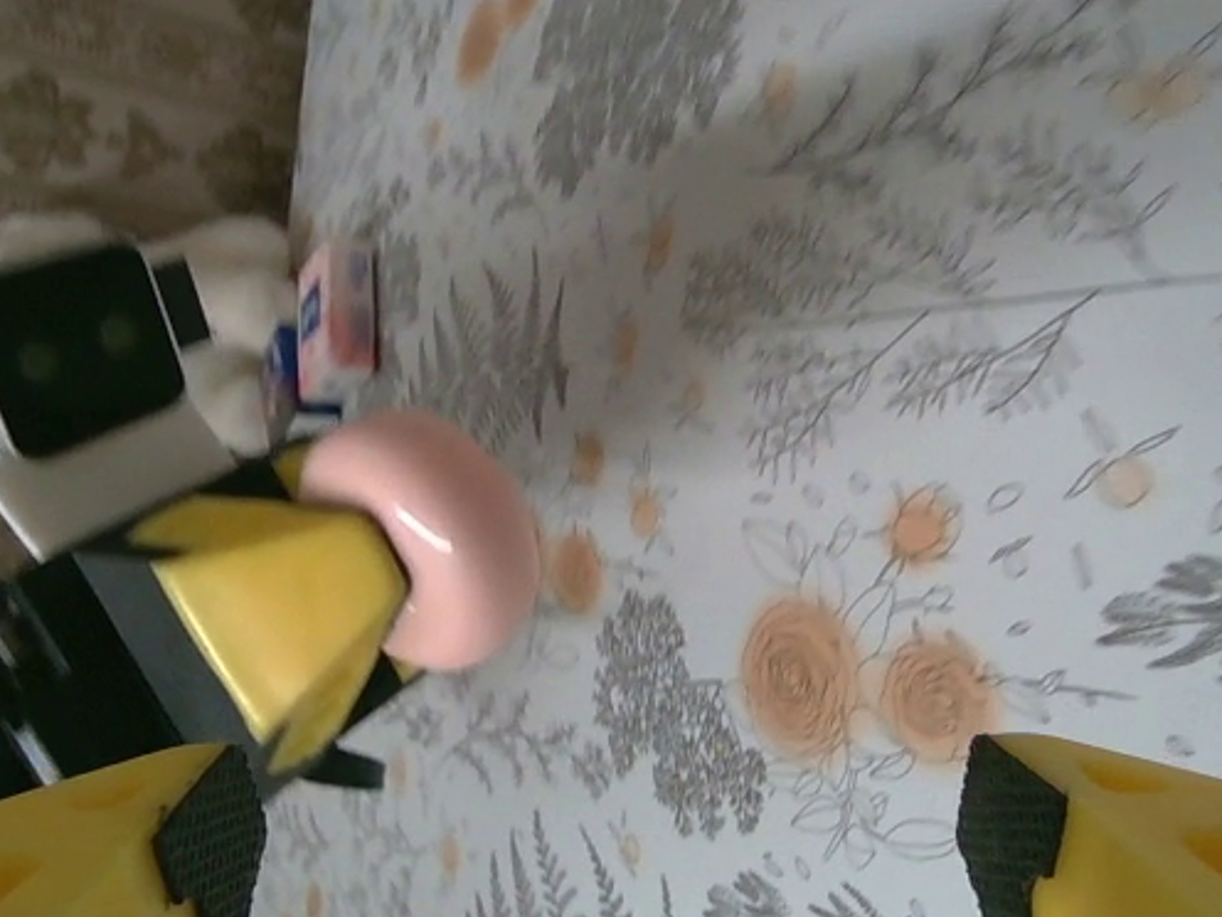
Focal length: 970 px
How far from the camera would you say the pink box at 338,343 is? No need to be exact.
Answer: 49 centimetres.
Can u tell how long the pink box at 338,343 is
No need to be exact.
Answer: 8 centimetres.
